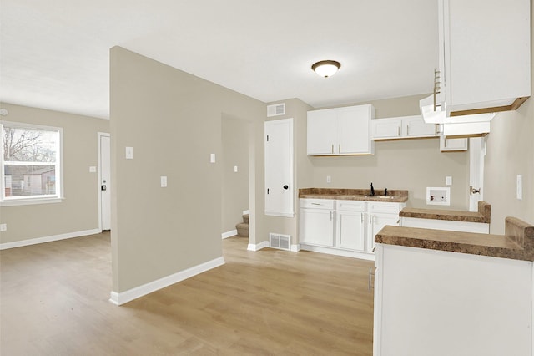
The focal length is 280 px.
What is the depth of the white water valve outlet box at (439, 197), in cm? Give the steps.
Opposite edges: (426, 196), (450, 196)
Physical size ≈ 34.9 cm
Size in the image = 450 - 426 = 24 px
Depth = focal length · physical size / size in the image = 280 · 34.9 / 24 = 407.2 cm
